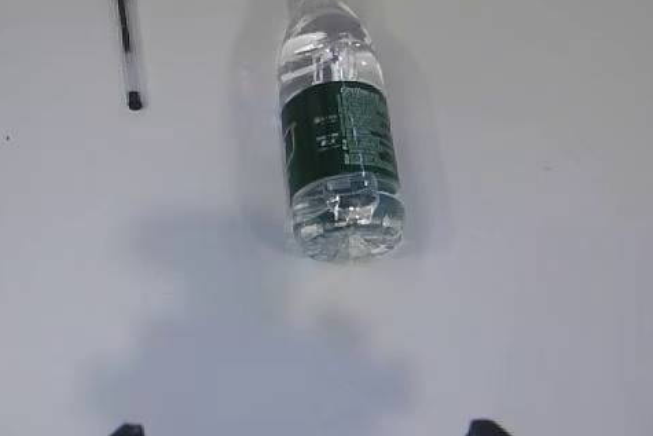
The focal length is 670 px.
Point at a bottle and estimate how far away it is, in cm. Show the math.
Location: (336, 127)
Endpoints: (281, 134), (389, 119)
Size in the image = √((389 − 281)² + (134 − 119)²) = 109 px
Physical size ≈ 5.8 cm
Depth = focal length × physical size ÷ size in the image = 670 × 5.8 ÷ 109 = 35.7 cm
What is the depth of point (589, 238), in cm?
38.8
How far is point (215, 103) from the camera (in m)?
0.413
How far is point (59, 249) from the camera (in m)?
0.384
